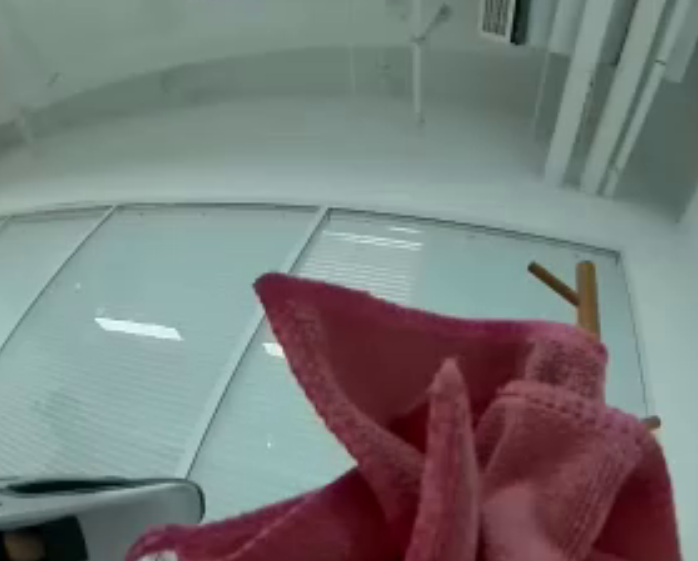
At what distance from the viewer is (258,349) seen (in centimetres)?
100.0

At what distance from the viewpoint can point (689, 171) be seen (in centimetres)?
120.0

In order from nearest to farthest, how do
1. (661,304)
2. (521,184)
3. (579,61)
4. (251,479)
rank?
(251,479) < (661,304) < (579,61) < (521,184)

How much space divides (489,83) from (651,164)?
0.949 metres

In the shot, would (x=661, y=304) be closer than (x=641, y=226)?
Yes

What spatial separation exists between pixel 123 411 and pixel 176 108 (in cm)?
237.6

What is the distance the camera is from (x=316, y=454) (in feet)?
2.500

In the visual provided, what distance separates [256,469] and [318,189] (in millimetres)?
1079

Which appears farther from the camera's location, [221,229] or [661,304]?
[221,229]

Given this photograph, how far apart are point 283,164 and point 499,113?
1205 mm

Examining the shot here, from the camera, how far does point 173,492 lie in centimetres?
15.1

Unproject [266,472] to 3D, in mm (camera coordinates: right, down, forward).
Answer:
(-192, 389, 749)

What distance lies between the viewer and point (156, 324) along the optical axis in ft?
3.703

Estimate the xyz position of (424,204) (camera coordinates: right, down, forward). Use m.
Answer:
(0.262, -0.283, 1.389)

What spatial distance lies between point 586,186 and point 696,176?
0.466 meters

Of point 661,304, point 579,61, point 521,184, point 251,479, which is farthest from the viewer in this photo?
point 521,184

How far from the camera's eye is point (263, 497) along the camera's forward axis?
0.709 metres

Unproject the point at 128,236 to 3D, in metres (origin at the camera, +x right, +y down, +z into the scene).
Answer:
(-0.871, -0.197, 1.527)

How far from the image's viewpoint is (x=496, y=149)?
1705 millimetres

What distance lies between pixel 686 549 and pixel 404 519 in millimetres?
862

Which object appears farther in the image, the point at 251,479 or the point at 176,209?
the point at 176,209

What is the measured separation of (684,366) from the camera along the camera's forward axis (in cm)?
73.9

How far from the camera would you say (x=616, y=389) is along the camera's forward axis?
0.747 m
